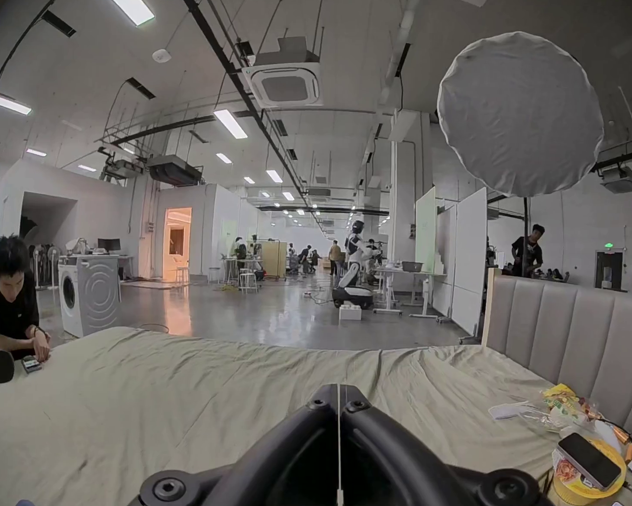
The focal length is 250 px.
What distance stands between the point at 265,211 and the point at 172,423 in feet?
25.99

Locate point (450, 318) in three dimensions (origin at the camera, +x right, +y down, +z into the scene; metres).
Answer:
(1.967, 0.922, 3.136)

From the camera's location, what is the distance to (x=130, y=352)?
2.485 ft

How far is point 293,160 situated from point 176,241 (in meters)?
4.59

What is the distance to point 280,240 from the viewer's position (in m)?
7.55

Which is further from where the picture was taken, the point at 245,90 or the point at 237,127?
the point at 237,127

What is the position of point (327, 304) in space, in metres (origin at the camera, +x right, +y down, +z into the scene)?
(0.205, 0.948, 4.441)

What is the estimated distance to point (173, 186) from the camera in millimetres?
7004

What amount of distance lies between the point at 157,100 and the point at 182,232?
3980mm

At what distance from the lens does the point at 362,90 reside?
196.35 inches

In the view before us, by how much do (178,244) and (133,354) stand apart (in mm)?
7193

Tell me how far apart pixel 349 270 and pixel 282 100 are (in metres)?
3.02

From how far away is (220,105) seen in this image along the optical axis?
4.42 metres

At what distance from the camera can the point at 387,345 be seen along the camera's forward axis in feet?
7.72

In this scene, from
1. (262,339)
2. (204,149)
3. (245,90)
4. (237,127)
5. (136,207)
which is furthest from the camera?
(204,149)

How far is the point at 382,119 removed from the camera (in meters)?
5.82

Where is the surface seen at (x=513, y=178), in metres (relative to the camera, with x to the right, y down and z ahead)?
(0.962, -0.409, 0.927)

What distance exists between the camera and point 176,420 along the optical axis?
0.43m

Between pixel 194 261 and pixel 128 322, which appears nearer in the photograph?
pixel 128 322

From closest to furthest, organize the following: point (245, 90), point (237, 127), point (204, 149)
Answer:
point (245, 90), point (237, 127), point (204, 149)

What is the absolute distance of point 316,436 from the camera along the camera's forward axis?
6.6 centimetres

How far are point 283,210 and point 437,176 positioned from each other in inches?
187.56

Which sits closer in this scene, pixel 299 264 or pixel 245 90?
pixel 245 90
